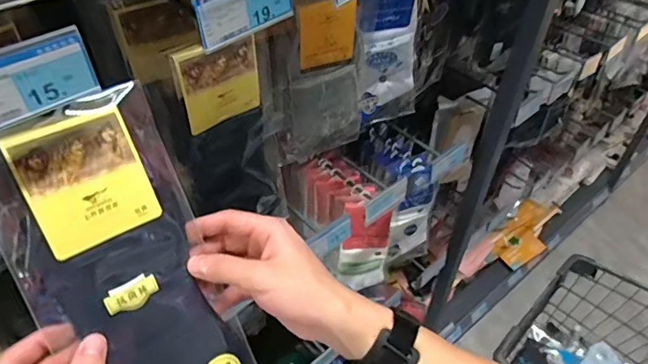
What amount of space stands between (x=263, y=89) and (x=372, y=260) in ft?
1.40

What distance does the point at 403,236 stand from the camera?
0.90m

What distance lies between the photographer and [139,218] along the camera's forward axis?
1.216 feet

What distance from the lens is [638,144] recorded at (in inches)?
78.70

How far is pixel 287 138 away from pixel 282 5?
0.821 ft

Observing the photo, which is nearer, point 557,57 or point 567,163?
point 557,57

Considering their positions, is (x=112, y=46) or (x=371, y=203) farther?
(x=371, y=203)

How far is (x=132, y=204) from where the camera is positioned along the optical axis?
1.205ft

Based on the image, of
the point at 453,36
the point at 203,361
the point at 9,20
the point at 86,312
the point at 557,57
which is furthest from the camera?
the point at 557,57

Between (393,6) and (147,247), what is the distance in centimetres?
41.1

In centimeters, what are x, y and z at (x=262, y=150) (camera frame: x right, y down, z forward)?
(-6.7, -3.4, 54.1)

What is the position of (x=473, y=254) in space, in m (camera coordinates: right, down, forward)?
(0.480, 0.230, 1.571)

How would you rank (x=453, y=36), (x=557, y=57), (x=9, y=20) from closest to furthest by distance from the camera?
(x=9, y=20) < (x=453, y=36) < (x=557, y=57)

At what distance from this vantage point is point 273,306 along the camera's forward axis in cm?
37.0

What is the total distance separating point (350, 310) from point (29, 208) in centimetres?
23.2

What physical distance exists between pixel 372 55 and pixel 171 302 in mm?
389

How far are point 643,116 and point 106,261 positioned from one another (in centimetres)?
211.0

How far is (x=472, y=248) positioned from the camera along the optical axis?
1.58 meters

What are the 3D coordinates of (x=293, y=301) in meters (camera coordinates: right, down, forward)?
(-0.022, 0.087, 0.366)

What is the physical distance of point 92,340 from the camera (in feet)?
1.16

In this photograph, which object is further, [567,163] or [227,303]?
[567,163]

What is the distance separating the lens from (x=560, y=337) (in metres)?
1.14

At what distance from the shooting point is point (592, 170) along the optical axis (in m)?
1.92
